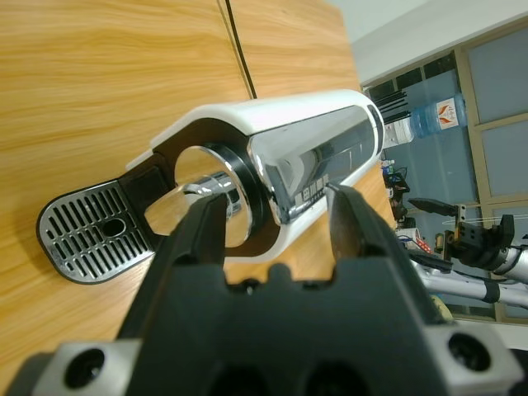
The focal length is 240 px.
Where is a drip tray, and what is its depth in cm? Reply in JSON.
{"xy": [92, 239], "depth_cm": 22.0}
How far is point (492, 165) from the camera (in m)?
2.07
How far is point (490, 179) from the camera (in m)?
2.10
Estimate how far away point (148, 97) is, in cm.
29.7
